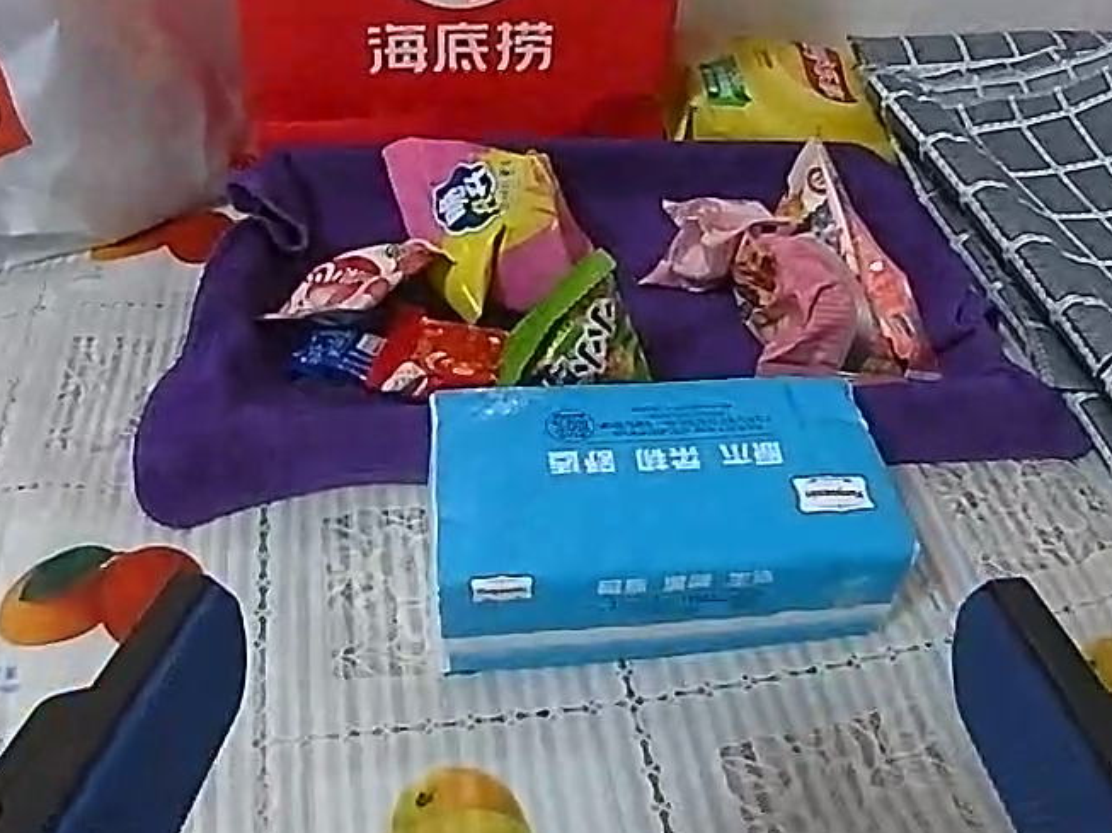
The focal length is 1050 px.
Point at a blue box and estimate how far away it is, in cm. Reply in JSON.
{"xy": [688, 513], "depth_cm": 32.6}
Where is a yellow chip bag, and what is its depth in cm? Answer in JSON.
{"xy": [765, 91], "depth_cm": 60.1}
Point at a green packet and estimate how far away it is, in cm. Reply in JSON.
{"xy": [576, 336], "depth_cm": 40.2}
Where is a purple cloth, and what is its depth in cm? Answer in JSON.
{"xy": [225, 436], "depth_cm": 37.5}
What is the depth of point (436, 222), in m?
0.468
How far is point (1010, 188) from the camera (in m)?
0.511
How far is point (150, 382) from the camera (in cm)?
43.9
